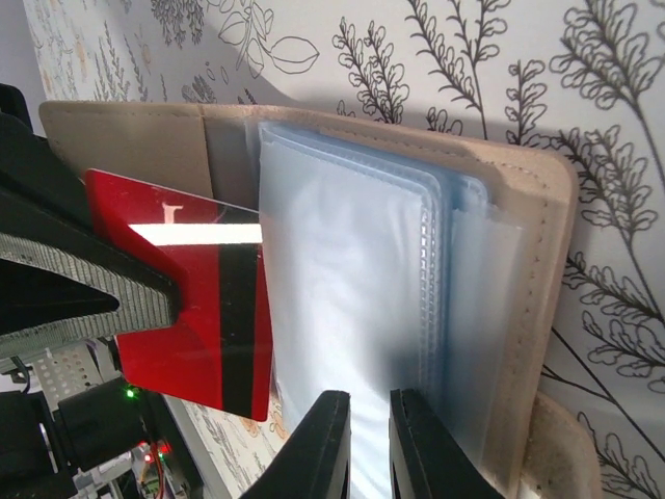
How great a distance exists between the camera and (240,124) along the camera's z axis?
0.400 feet

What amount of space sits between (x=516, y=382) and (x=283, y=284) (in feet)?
0.211

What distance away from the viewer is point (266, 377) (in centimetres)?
14.6

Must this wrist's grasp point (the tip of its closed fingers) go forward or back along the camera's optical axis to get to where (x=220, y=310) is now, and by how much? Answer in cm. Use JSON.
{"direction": "forward", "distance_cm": 4.1}

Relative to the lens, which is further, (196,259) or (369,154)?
(196,259)

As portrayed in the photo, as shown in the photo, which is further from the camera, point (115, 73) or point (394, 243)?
point (115, 73)

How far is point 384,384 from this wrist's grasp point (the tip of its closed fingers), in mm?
6

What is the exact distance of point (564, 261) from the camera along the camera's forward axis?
0.064m

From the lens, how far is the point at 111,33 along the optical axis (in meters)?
0.219

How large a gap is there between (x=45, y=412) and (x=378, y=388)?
375 millimetres

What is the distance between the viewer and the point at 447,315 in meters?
0.081

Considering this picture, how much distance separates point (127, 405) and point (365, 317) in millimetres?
358

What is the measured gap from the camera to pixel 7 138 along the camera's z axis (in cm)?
13.8

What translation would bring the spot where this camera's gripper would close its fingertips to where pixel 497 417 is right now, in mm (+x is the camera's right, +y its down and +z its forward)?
(21, -4, -16)

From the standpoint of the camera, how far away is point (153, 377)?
0.157 m

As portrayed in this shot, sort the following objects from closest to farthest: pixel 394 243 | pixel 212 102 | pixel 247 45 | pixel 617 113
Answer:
pixel 617 113 < pixel 394 243 < pixel 247 45 < pixel 212 102

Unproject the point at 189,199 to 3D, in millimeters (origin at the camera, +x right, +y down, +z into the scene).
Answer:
(-37, -13, 119)

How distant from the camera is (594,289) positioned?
0.204 ft

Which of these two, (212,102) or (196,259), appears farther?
(212,102)

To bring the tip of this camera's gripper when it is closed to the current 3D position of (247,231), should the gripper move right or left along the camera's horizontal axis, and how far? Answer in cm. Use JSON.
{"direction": "left", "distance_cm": 3.2}

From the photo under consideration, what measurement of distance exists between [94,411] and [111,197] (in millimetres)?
319

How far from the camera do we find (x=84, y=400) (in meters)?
0.376

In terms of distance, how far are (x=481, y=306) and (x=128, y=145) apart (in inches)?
4.41

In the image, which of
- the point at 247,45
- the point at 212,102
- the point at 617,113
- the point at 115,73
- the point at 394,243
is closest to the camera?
the point at 617,113

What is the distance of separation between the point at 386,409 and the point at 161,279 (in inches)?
2.87

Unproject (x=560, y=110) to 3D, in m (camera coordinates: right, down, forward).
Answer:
(0.032, -0.019, 0.060)

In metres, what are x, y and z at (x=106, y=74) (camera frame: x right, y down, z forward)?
(-0.120, -0.093, 0.247)
